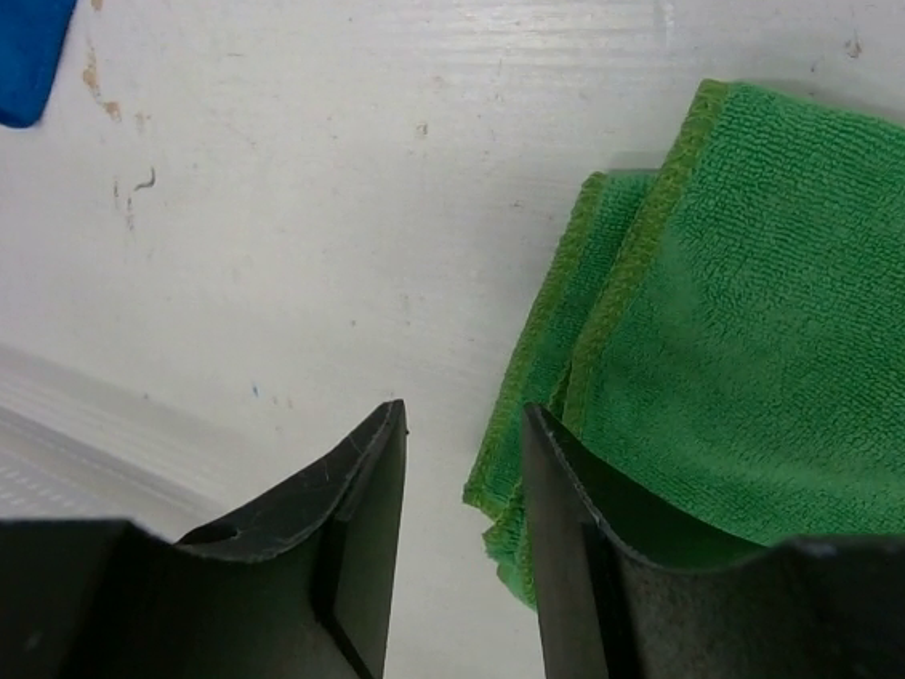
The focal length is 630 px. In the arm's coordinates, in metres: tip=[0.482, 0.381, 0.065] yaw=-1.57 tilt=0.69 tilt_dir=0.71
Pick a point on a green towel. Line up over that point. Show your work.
Green towel: at (766, 361)
Spot straight below the gripper: (517, 365)
Gap right in the image ≈ 0.062 m
Gap up in the image ≈ 0.014 m
Image right, in the arm's axes = (cos(yaw), sin(yaw)) = (cos(-1.57), sin(-1.57)) = (0.001, -1.000)
Image up, in the arm's axes = (-sin(yaw), cos(yaw)) = (1.000, 0.001)
Move = gap right × image right + gap up × image up = 0.062 × (0.001, -1.000) + 0.014 × (1.000, 0.001) = (0.014, -0.062) m
Goal = tip + move = (0.482, 0.381) + (0.014, -0.062) = (0.496, 0.319) m
Distance to move = √(0.014² + (-0.062)²) = 0.064 m
Lined up to begin with (within 0.02 m)? 0.064 ≥ 0.02, so no
